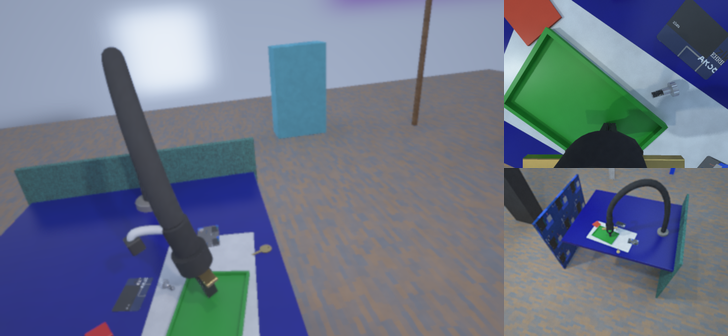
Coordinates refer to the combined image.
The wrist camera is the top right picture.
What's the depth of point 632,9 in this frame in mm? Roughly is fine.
roughly 136 mm
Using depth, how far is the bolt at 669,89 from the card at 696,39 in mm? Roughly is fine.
roughly 68 mm
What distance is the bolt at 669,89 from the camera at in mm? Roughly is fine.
roughly 141 mm
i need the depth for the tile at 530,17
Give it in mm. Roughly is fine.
roughly 141 mm
